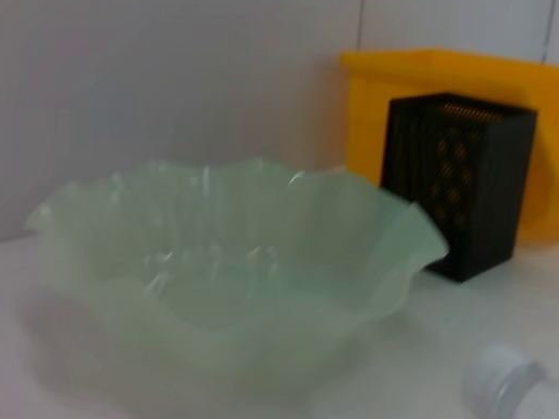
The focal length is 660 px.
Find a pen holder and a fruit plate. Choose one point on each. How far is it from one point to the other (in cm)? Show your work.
Pen holder: pixel (459, 181), depth: about 41.2 cm
Fruit plate: pixel (233, 258), depth: about 43.2 cm
Gap across the image: about 15.2 cm
Depth gap = 43.2 - 41.2 = 2.0 cm
Total distance = sqrt(gap across the image^2 + depth gap^2) = sqrt(15.2^2 + 2.0^2) = 15.3 cm
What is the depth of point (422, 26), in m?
0.723
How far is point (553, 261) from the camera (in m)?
0.475
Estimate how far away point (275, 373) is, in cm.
32.1
